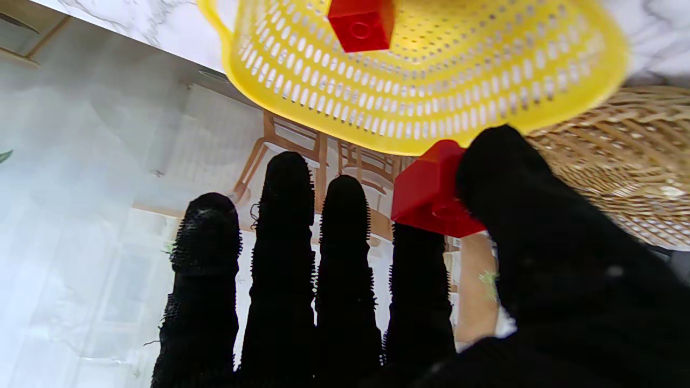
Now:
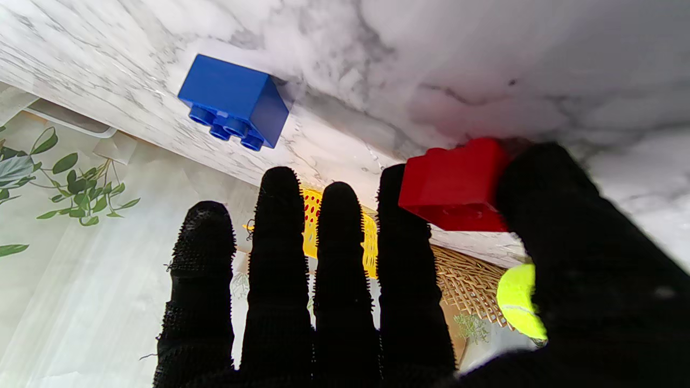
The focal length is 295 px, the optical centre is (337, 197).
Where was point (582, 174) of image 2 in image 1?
on the gripper
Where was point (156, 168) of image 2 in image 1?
[38, 101]
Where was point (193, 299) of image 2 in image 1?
on the gripper
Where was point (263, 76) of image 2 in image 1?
out of view
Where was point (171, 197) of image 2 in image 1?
[72, 147]
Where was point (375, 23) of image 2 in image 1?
out of view
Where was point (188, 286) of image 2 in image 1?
on the gripper
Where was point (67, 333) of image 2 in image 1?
out of view
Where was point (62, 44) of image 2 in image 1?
out of view
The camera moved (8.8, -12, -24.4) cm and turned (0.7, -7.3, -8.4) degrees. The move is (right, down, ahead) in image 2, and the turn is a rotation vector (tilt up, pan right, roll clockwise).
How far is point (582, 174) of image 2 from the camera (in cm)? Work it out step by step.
Match in image 1: it moves with the camera, so can't triangulate
Depth: about 6.6 cm
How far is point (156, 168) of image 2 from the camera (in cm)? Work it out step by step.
Match in image 1: (38, 101)
Lens distortion: small
Corrected for the turn = (38, 101) rotated by (-0.7, 7.3, 8.4) degrees = (121, 79)
Shift in y = 79 - 168 = -89 px
Pixels from centre = 79 - 197 = -118 px
Depth = (focal length * move down - pixels from centre * move ahead) / shift = (295 * (-12) - (-118) * (-24.4)) / (-89) = (-3540 - 2879.2) / (-89) = -6419.2 / (-89) = 72.1 cm
